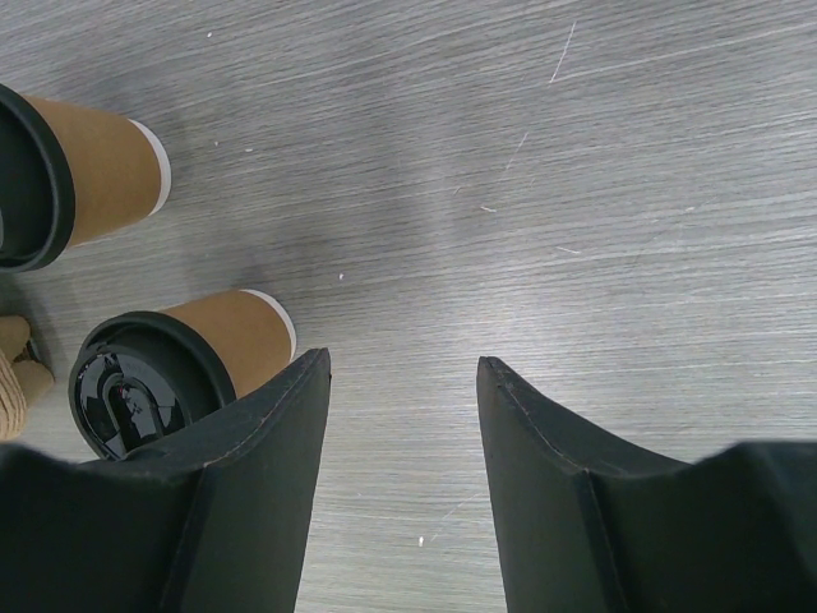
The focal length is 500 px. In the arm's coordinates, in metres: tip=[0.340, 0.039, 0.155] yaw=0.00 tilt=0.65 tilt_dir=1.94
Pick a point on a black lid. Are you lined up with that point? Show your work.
Black lid: pixel (35, 173)
Spot straight below the gripper: (472, 272)
Error right in the picture ≈ -0.182 m
Error up in the picture ≈ 0.053 m
Picture right, in the arm's axes = (cos(yaw), sin(yaw)) = (cos(0.00), sin(0.00)) = (1.000, 0.000)
Picture up, in the arm's axes = (-sin(yaw), cos(yaw)) = (0.000, 1.000)
Move = error right × picture right + error up × picture up = -0.182 × (1.000, 0.000) + 0.053 × (0.000, 1.000) = (-0.182, 0.053) m
New position = tip + move = (0.340, 0.039) + (-0.182, 0.053) = (0.158, 0.092) m
Length of the move = √((-0.182)² + 0.053²) = 0.190 m
Lined up (within 0.02 m)? 0.190 ≥ 0.02, so no
